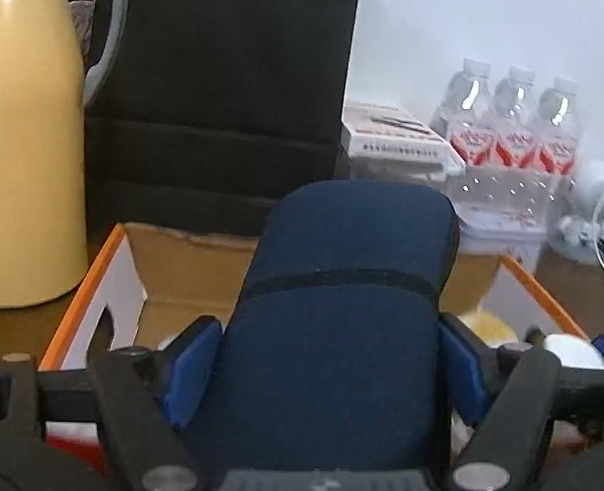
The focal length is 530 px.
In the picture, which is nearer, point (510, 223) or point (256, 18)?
point (256, 18)

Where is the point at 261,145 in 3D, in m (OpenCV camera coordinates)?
(-0.039, -0.095, 0.504)

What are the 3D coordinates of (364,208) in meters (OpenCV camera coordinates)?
(0.019, -0.011, 0.162)

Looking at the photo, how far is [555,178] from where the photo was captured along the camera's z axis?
0.606 metres

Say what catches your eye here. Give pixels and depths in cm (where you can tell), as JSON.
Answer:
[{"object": "lid", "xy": [571, 350]}, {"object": "navy blue zip case", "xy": [343, 331], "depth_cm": 13.2}, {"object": "red cardboard box", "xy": [96, 288], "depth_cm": 32.6}, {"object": "black paper bag", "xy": [225, 60], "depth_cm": 47.4}, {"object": "yellow flask", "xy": [7, 145], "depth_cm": 34.5}]

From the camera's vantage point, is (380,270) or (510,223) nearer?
(380,270)

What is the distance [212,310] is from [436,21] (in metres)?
0.413

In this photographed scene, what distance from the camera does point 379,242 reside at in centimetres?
15.1

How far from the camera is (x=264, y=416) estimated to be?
0.396 feet

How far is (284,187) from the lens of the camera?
0.521m

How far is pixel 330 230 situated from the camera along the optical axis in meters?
0.157

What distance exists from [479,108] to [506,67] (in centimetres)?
7.0

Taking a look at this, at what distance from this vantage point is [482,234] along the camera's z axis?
1.755 ft

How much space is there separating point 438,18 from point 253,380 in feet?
1.830

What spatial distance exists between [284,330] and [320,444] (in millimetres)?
32

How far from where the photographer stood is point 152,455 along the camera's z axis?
0.068m

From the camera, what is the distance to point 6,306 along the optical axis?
386 millimetres

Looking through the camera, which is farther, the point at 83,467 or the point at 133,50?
the point at 133,50
